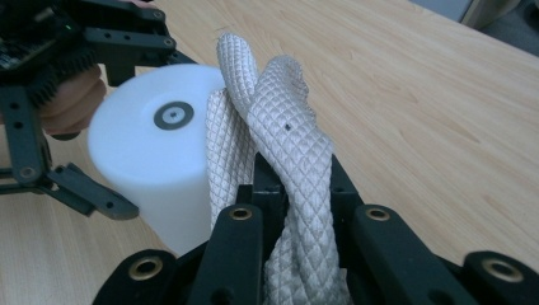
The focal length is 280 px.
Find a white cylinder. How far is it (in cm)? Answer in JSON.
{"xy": [146, 131], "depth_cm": 13.0}
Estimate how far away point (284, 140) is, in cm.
8.5
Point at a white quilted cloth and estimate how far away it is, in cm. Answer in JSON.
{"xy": [261, 115], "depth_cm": 8.9}
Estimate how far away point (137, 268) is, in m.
0.058
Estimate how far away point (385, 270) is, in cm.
5.4
